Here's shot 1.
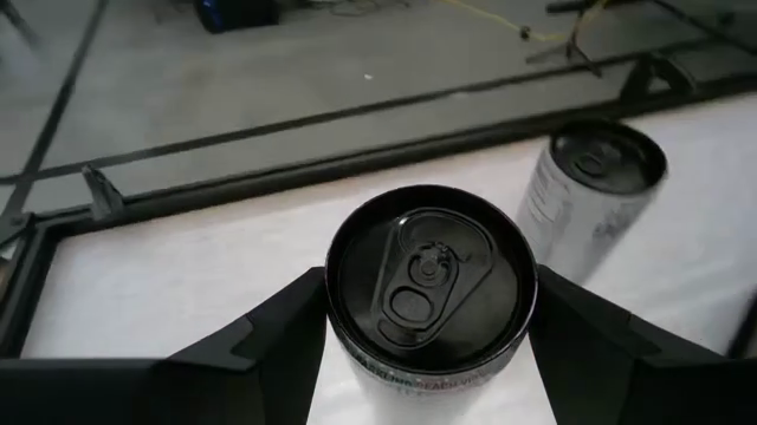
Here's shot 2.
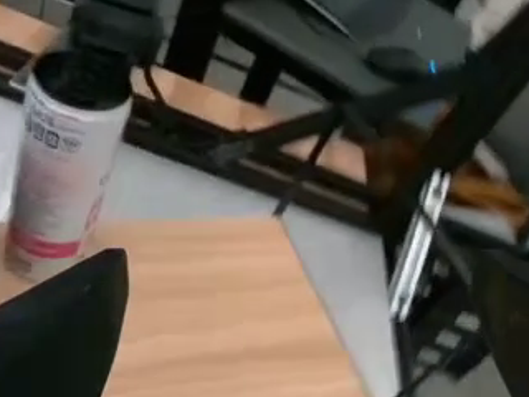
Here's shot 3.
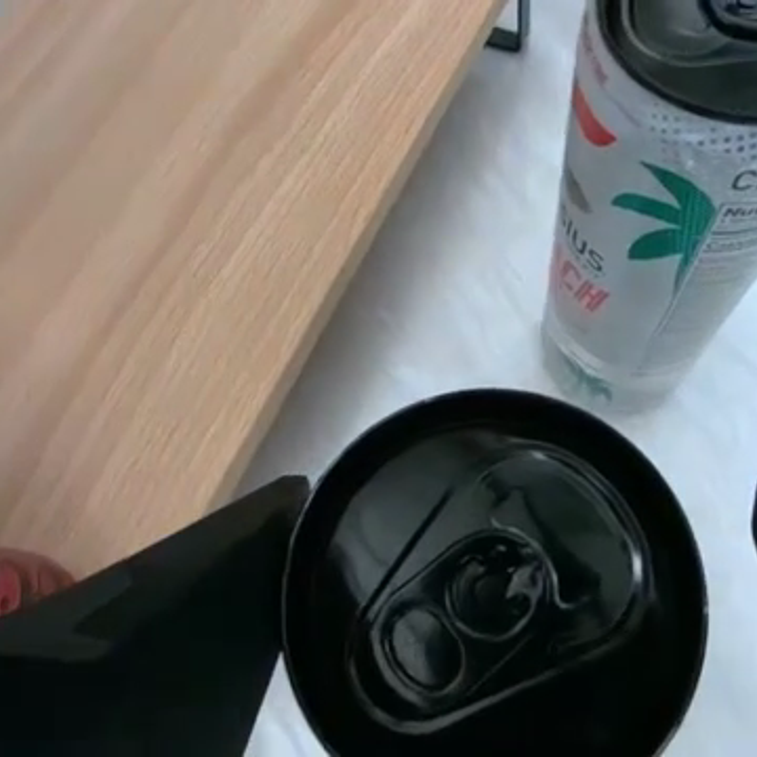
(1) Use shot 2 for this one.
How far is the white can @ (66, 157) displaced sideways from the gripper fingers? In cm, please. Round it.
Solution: Left: 11 cm.
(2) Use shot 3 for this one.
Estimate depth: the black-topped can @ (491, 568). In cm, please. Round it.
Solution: 9 cm.
